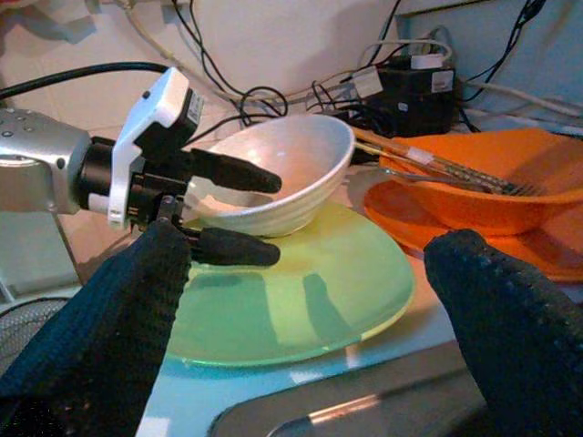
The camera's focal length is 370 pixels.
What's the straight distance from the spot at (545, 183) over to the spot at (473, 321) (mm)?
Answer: 322 mm
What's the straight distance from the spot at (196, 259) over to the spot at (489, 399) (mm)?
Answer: 204 mm
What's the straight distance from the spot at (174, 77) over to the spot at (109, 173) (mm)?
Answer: 78 mm
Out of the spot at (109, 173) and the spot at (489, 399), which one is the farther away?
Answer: the spot at (109, 173)
